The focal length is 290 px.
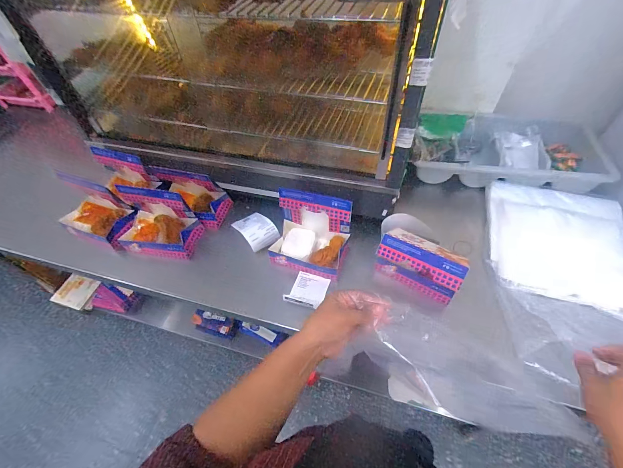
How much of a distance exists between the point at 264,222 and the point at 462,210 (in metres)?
0.555

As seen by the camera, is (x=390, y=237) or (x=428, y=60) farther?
(x=390, y=237)

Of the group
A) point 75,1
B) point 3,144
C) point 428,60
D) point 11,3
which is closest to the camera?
point 428,60

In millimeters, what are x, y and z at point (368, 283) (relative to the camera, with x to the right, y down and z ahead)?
(157, 137, 809)

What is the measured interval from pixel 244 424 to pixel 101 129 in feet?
2.875

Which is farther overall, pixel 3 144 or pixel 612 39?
pixel 3 144

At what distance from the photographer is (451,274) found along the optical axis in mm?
574

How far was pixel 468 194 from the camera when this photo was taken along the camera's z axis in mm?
867

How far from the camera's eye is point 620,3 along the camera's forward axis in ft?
2.469

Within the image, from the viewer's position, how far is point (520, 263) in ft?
2.214

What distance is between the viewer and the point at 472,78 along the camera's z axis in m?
0.974

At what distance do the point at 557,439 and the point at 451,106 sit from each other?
1.057m

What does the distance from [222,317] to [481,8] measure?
4.535 ft

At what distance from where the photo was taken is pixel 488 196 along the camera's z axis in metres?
0.805

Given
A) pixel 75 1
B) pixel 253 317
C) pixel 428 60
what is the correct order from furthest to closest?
pixel 253 317 → pixel 75 1 → pixel 428 60

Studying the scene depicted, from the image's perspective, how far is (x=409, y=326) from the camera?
69.9 centimetres

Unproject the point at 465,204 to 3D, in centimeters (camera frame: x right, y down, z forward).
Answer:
(44.1, -8.3, 84.4)

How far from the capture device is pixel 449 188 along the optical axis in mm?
894

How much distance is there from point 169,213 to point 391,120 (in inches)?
23.00

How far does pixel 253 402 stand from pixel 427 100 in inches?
46.92

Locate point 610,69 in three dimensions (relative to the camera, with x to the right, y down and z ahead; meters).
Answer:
(0.829, -0.456, 0.814)

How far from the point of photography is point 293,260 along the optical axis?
70.9 centimetres

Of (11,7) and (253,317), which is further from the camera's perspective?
(253,317)
